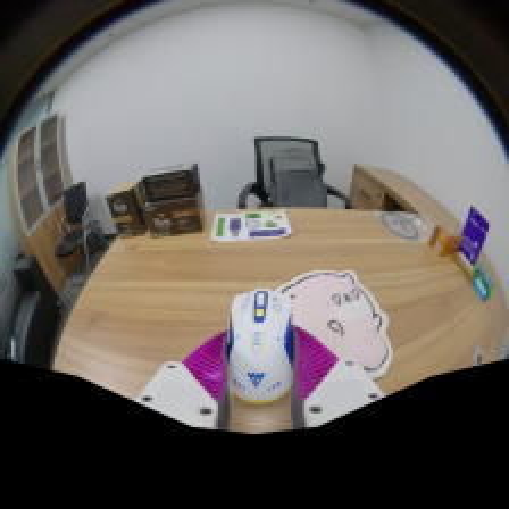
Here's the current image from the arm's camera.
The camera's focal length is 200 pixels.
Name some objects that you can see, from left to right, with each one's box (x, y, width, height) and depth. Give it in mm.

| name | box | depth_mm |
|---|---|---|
| brown cardboard box | [107, 182, 38, 57] | 456 |
| brown cardboard box | [143, 191, 62, 45] | 475 |
| white sticker sheet | [211, 209, 82, 32] | 531 |
| black office chair | [239, 136, 111, 73] | 1091 |
| gray backpack | [268, 148, 59, 59] | 1092 |
| pink cartoon mouse pad | [277, 270, 116, 109] | 313 |
| wooden cabinet | [350, 166, 54, 45] | 1115 |
| white sticker sheet | [373, 211, 61, 32] | 539 |

